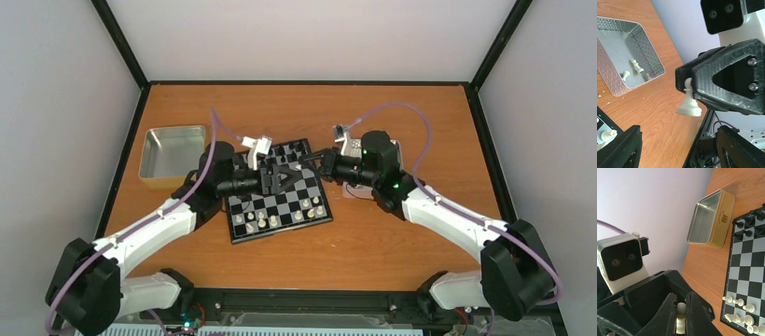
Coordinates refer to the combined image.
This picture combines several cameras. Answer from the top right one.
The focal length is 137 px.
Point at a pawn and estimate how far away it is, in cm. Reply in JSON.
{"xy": [688, 102], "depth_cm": 8.6}
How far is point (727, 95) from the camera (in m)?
0.097
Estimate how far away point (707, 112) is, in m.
0.687
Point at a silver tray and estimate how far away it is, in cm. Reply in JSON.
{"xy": [597, 46], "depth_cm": 27.2}
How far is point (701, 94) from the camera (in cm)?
8.6
